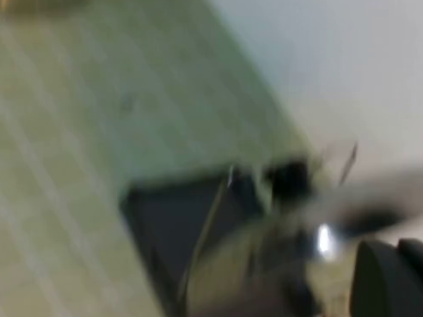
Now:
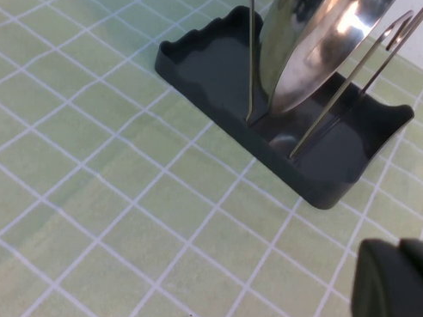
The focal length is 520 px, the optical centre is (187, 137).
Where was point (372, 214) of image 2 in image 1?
out of view
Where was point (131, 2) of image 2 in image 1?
[134, 125]
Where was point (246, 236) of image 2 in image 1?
out of view
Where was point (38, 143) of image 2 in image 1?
out of view
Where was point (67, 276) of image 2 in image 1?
out of view
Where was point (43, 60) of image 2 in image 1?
[11, 168]
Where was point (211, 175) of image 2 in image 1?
out of view
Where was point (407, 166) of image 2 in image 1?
out of view
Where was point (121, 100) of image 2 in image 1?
[66, 239]
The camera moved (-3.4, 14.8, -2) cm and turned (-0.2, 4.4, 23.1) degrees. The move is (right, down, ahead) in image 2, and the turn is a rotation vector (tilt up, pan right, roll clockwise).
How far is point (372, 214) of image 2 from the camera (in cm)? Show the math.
In image 1: out of view, so can't triangulate
Estimated depth ≈ 43.2 cm
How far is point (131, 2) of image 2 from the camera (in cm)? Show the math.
In image 1: (134, 125)
Lens distortion: small
Corrected for the turn = (134, 125) rotated by (0.2, -4.4, -23.1) degrees = (93, 153)
Parallax in y = 153 - 2 = 151 px
Pixels from centre = 153 - 137 = 16 px
Depth = (focal length · move down - pixels from centre · move ahead) / parallax = (520 · 14.8 - 16 · (-2)) / 151 = (7696 - (-32)) / 151 = 7728 / 151 = 51.2 cm
